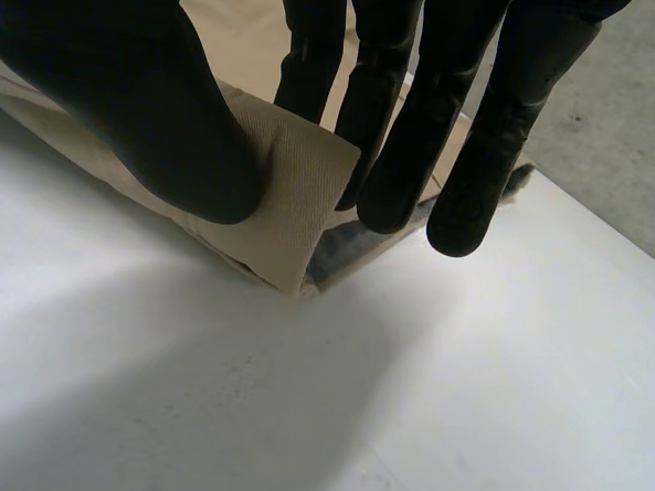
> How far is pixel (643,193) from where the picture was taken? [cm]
52.5
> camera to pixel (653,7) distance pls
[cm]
48.4
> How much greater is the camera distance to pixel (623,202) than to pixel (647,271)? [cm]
7.2
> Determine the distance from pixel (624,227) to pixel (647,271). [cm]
9.5
